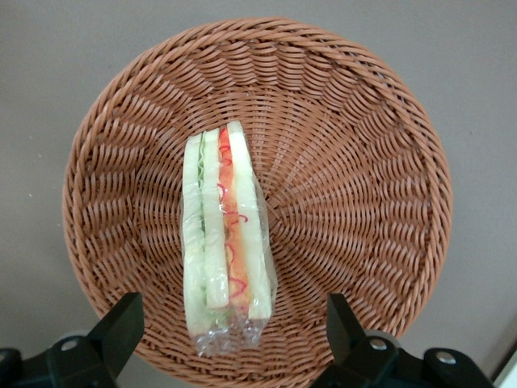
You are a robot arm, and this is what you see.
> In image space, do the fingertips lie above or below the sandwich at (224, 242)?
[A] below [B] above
[A] below
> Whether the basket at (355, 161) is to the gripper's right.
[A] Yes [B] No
[A] Yes
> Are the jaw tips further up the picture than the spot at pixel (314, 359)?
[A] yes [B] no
[A] yes
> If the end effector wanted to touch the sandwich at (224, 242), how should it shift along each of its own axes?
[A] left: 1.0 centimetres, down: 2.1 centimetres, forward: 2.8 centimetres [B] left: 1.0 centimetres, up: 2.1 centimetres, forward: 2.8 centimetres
[B] left: 1.0 centimetres, up: 2.1 centimetres, forward: 2.8 centimetres
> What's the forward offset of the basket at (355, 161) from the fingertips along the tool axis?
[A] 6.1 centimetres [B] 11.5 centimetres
[B] 11.5 centimetres
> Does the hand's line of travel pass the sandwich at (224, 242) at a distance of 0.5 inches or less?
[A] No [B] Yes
[A] No
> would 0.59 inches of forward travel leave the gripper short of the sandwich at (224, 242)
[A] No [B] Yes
[B] Yes
